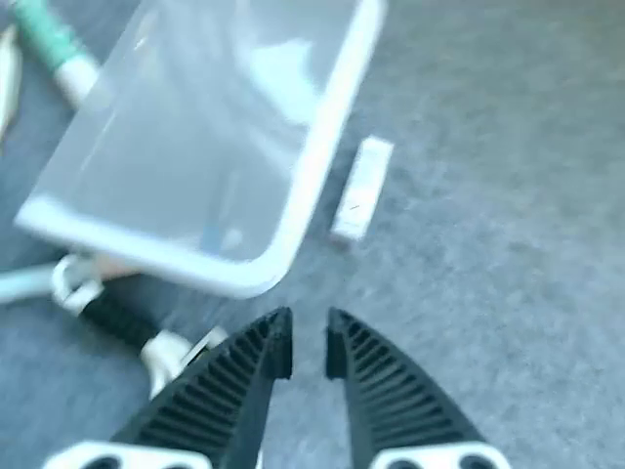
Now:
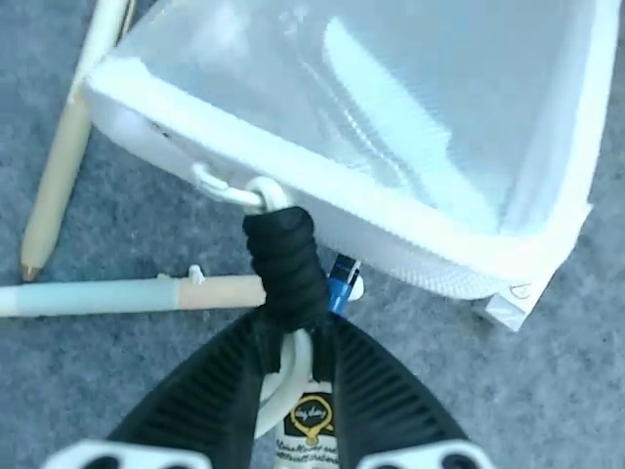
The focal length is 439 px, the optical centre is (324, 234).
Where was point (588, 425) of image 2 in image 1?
[437, 304]
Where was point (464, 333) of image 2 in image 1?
[327, 256]
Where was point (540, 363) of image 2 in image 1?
[389, 266]
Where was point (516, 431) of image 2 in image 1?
[383, 320]
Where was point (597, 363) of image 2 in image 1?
[432, 257]
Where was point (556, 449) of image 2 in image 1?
[417, 327]
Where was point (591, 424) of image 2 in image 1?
[439, 302]
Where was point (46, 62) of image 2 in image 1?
out of view
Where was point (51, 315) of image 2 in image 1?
out of view
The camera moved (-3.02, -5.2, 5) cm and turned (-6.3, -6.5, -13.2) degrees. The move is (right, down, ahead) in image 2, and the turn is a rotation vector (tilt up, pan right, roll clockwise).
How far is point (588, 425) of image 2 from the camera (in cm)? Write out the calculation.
Match in image 1: (437, 304)
Lens distortion: small
With the camera's turn undone = (437, 304) rotated by (6.3, 6.5, 13.2) degrees = (475, 287)
Parallax in y = 287 - 425 = -138 px
Pixels from centre = 287 - 234 = 53 px
Depth = (focal length * move down - pixels from centre * move ahead) / parallax = (439 * (-5.2) - 53 * 5) / (-138) = (-2282.8 - 265) / (-138) = -2547.8 / (-138) = 18.5 cm
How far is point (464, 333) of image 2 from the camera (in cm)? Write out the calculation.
Match in image 1: (327, 256)
Lens distortion: small
With the camera's turn undone = (327, 256) rotated by (6.3, 6.5, 13.2) degrees = (377, 214)
Parallax in y = 214 - 333 = -119 px
Pixels from centre = 214 - 234 = -20 px
Depth = (focal length * move down - pixels from centre * move ahead) / parallax = (439 * (-5.2) - (-20) * 5) / (-119) = (-2282.8 - (-100)) / (-119) = -2182.8 / (-119) = 18.3 cm
